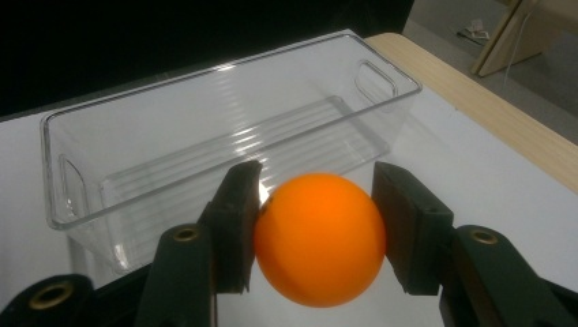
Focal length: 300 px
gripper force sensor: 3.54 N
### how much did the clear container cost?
i can't tell its price from a photo.

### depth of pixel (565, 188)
Approximately 26.3cm.

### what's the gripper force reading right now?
the gripper force sensor reads 3.54 N.

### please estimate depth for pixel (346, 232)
Approximately 7.6cm.

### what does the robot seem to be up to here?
it looks like it's moving an orange ball, maybe to put it in the clear bin or after taking it out.

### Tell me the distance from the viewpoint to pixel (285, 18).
Approximately 131.9cm.

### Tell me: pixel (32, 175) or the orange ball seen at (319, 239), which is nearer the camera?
The orange ball seen at (319, 239).

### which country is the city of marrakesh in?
morocco

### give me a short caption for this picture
a gripper holds an orange ball near a clear plastic bin on a white surface.

